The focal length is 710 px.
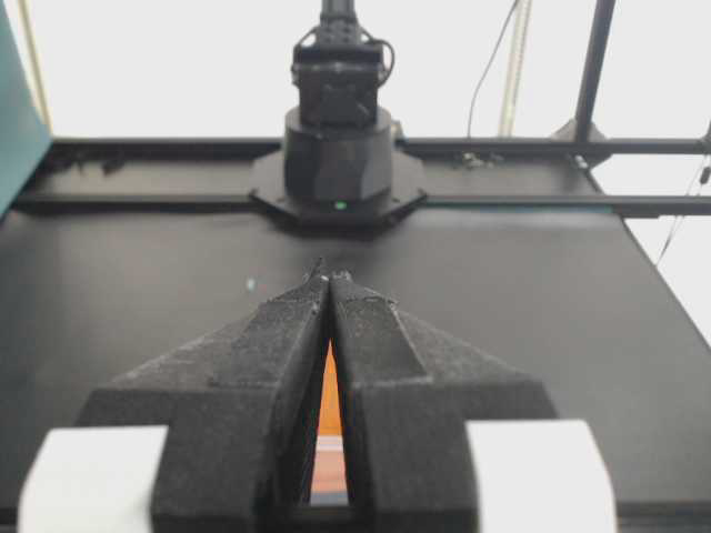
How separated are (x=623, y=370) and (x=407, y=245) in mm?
259

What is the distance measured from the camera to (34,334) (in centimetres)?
60.4

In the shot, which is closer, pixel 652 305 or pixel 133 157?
pixel 652 305

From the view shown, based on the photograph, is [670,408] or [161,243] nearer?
[670,408]

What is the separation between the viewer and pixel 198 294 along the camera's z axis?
657mm

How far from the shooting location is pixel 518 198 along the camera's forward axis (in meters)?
0.827

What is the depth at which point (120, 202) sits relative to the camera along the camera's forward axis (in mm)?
818

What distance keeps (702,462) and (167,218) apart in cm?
57.7

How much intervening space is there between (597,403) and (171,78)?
3.150 feet

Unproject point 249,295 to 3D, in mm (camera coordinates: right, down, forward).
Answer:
(-87, 31, 656)

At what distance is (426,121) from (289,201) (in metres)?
0.562

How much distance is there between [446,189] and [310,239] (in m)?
0.201

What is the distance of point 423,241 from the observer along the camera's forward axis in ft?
2.461

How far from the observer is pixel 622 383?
21.65 inches

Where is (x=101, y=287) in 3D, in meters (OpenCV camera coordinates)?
(-0.228, 0.024, 0.668)

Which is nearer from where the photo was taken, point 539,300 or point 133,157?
point 539,300

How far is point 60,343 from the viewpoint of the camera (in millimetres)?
592

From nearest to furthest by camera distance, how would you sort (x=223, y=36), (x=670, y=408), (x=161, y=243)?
(x=670, y=408), (x=161, y=243), (x=223, y=36)

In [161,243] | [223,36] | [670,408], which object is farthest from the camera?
[223,36]

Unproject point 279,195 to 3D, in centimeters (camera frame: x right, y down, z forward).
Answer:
(-7.2, -7.5, 79.9)

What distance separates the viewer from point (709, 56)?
118.2 centimetres

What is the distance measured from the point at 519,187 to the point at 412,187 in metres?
0.142

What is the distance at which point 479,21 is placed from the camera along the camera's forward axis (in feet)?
3.832
